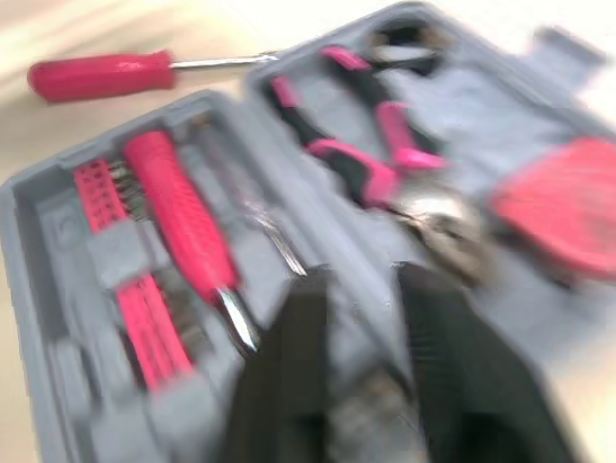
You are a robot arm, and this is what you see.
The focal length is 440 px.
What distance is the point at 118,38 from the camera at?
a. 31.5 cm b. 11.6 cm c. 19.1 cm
a
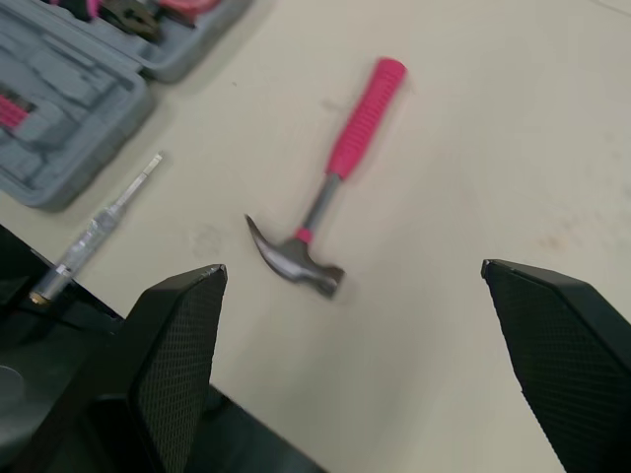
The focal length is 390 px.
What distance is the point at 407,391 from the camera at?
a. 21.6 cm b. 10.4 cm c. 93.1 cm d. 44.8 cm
a
